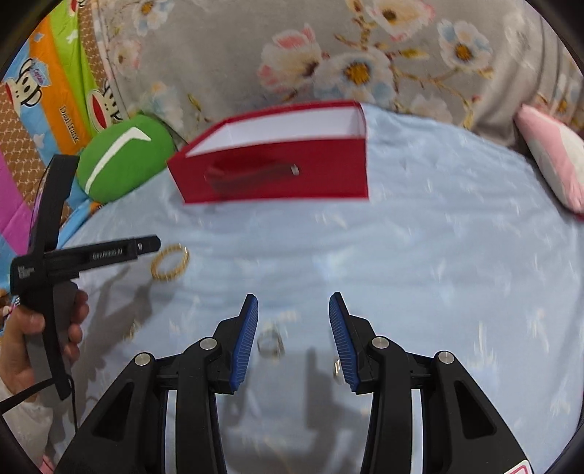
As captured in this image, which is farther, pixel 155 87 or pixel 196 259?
pixel 155 87

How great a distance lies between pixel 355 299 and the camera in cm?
18.5

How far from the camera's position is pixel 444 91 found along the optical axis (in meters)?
0.39

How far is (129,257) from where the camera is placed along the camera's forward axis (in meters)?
0.15

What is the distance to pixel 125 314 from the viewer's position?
0.20m

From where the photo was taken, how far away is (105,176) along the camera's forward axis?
47.9cm

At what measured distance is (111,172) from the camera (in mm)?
488

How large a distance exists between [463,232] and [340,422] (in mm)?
246

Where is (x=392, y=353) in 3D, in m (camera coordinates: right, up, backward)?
(0.036, -0.039, -0.069)

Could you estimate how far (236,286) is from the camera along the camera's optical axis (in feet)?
0.71

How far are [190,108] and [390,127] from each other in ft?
1.89

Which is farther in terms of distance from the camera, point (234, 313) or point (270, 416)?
point (234, 313)

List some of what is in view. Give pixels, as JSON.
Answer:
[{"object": "silver ring", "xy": [271, 342]}, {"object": "pink pillow", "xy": [554, 149]}]

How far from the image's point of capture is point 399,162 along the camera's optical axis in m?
0.38

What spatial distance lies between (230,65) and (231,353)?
66.3 cm

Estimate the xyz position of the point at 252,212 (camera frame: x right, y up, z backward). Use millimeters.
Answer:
(-59, 46, -318)

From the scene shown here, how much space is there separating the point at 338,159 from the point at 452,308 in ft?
0.70

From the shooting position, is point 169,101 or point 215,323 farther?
point 169,101
